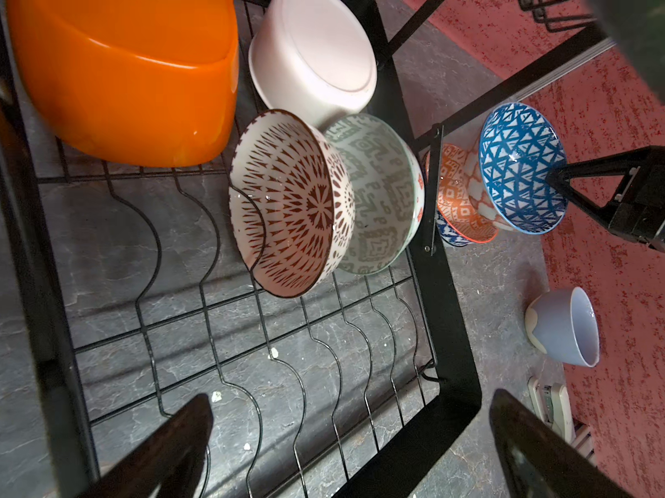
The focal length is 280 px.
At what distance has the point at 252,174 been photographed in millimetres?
223

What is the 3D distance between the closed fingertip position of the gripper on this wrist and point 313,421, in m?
0.178

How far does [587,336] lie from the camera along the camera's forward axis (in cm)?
45.5

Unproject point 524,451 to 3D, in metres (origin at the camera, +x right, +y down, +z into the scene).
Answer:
(0.052, 0.052, 0.073)

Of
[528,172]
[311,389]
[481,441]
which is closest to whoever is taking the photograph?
[311,389]

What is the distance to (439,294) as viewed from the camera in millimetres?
288

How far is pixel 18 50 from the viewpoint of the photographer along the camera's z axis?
0.137m

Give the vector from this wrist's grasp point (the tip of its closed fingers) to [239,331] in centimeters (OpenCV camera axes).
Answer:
(-7.8, 1.1, 13.3)

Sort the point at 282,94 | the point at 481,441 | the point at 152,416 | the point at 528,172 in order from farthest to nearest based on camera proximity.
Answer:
the point at 481,441 → the point at 528,172 → the point at 282,94 → the point at 152,416

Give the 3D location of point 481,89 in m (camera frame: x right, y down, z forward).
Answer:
(0.298, -0.299, 0.540)

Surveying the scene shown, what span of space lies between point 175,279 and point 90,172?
0.084 m

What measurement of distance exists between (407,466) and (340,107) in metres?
0.280

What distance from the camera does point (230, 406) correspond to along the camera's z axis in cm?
21.6

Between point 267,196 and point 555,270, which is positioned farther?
point 555,270

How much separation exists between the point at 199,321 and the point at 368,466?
0.180 m

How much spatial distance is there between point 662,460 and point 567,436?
22.6 cm

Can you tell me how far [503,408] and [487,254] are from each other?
418 mm

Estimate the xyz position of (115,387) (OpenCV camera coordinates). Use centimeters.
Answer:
(-13.5, 8.1, 18.5)

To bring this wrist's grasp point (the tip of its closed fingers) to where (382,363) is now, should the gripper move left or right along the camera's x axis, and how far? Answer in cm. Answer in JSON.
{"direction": "right", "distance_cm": 4.8}

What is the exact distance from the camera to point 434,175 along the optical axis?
0.848 feet

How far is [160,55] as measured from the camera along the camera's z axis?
0.132 meters

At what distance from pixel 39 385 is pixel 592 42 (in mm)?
323

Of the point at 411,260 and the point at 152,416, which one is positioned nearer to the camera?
the point at 152,416

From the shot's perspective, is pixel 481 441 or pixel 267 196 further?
pixel 481 441

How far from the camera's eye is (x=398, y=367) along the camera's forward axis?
1.001ft

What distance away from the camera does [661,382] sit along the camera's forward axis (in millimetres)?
460

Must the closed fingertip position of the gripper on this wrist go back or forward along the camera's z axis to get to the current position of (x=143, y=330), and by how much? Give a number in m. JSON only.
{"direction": "forward", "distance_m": 0.081}
